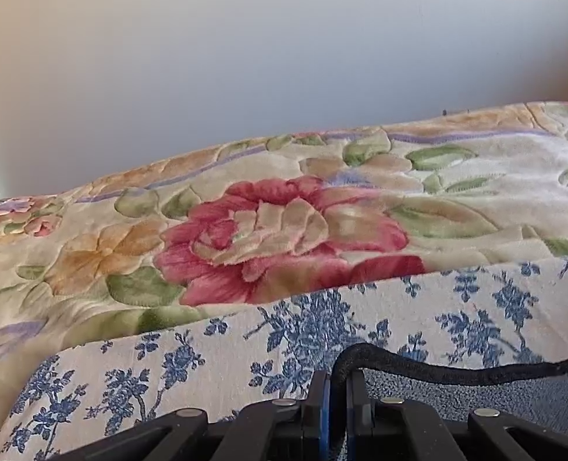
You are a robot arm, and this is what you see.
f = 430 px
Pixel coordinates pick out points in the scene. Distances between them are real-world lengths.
Can you measure pixel (16, 106) to pixel (134, 81)? A rough figure will do.
Around 0.5 meters.
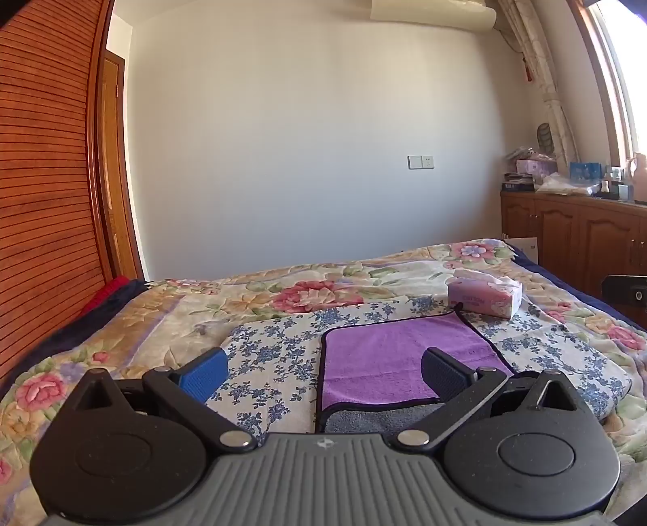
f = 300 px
Can you measure pixel (386, 208) to pixel (105, 117)? A rough figure will do.
Around 2.0 meters.
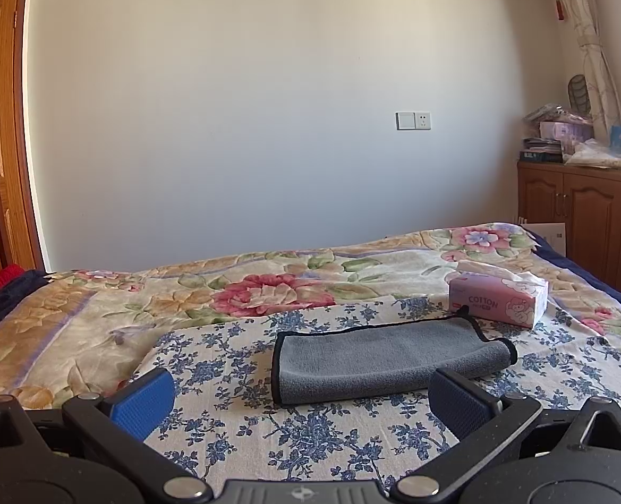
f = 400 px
Can you measure pixel (178, 239) to pixel (163, 194)? A rough figure will do.
Around 0.2 meters.
